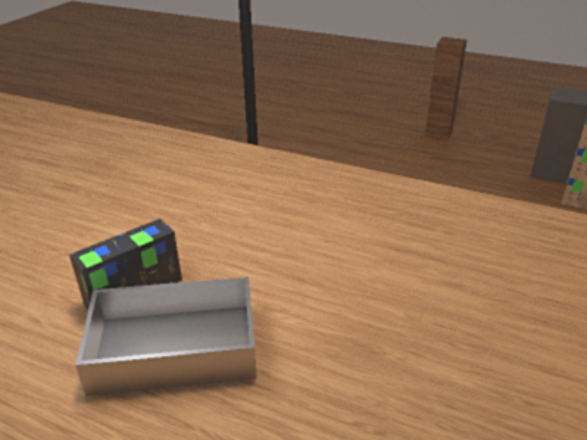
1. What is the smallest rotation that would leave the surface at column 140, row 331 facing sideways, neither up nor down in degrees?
90
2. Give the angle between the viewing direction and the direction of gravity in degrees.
56
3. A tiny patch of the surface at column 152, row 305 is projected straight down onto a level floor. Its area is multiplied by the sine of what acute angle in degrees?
0
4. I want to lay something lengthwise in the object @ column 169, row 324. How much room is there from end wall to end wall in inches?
11
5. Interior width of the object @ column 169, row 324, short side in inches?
6
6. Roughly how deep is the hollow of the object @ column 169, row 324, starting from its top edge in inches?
3
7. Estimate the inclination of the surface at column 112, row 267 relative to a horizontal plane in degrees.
89
